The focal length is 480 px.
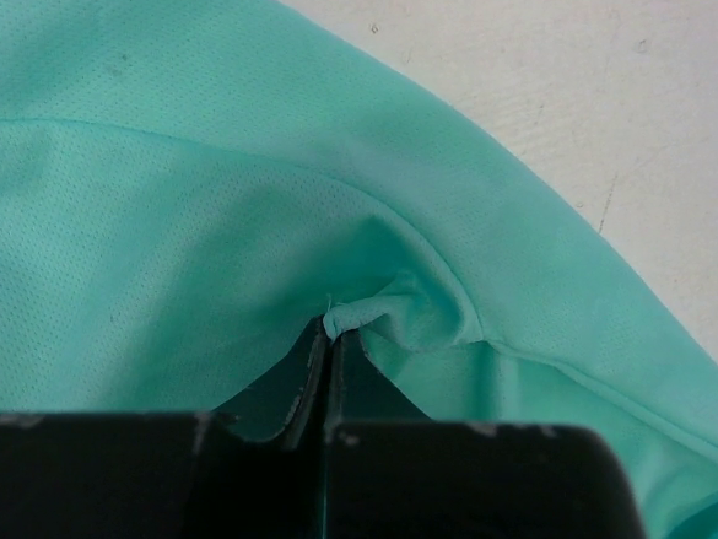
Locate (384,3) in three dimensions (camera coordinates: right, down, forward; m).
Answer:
(0.008, -0.082, 0.148)

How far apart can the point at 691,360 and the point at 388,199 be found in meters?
0.133

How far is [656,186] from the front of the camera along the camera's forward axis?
0.577 ft

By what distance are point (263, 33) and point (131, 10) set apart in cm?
3.5

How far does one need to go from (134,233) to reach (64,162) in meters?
0.026

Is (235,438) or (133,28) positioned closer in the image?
(235,438)

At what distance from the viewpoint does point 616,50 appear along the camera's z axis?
16.7cm

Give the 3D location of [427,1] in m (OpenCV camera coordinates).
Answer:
(0.022, -0.084, 0.151)

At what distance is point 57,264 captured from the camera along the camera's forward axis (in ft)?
0.423

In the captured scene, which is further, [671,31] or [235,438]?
[671,31]

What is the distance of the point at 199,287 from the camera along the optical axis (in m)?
0.141

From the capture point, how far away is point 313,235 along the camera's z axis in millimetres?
144

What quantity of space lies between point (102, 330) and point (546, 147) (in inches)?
5.96

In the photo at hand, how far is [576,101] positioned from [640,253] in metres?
0.060

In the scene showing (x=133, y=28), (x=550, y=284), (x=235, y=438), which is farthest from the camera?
(x=550, y=284)

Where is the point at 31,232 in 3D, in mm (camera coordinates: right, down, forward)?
(-88, -10, 127)

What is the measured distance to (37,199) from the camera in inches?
5.02

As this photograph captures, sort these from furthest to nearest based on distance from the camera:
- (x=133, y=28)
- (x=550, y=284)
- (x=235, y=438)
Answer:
(x=550, y=284), (x=133, y=28), (x=235, y=438)

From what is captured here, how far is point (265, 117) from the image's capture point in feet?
0.452

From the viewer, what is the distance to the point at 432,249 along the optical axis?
0.489 ft

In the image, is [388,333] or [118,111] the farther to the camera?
[388,333]

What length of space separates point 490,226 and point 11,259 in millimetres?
138

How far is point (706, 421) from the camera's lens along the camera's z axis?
0.183 metres
